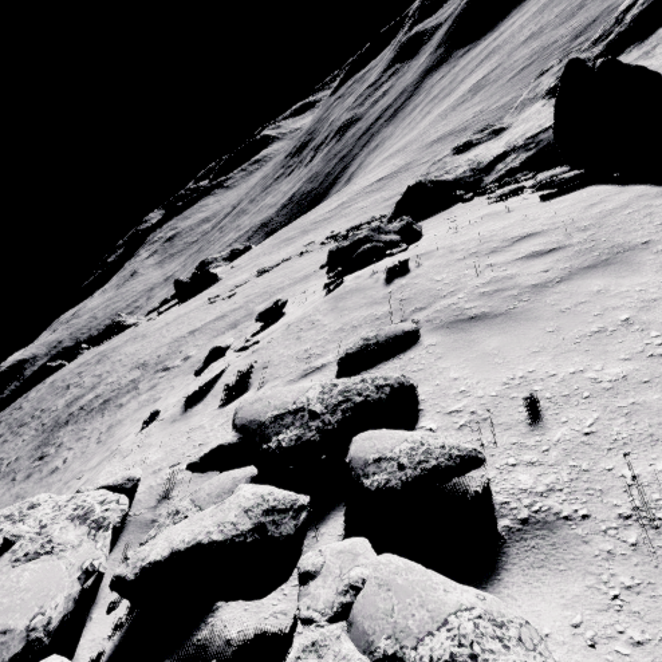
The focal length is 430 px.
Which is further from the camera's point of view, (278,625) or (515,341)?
(515,341)

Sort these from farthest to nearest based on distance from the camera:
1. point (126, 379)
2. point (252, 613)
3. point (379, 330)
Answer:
point (126, 379), point (379, 330), point (252, 613)

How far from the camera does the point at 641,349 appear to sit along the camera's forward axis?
3.49 meters

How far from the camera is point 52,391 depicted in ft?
133

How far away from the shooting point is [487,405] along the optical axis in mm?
3695

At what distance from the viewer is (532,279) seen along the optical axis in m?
5.59

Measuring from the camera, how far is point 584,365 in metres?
3.61

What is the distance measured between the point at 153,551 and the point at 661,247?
606cm

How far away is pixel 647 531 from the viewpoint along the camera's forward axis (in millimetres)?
2189

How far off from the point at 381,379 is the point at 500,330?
1.58 metres

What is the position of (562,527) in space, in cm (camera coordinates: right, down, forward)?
(137, 117, 242)

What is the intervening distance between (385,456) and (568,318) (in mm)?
2641

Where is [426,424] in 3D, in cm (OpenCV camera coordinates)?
(88, 86, 382)

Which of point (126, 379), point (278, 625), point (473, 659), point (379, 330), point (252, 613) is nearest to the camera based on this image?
point (473, 659)

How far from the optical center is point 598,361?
11.8 feet

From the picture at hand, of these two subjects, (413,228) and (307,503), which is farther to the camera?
(413,228)

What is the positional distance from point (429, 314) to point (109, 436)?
13123 mm

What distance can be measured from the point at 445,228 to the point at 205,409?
809 cm

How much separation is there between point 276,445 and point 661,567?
287 cm

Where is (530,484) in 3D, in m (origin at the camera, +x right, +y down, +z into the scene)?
(1.34, 1.04, 2.78)

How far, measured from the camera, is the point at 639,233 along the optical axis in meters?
5.55

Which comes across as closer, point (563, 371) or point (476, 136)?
point (563, 371)

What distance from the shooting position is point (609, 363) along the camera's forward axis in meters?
3.50
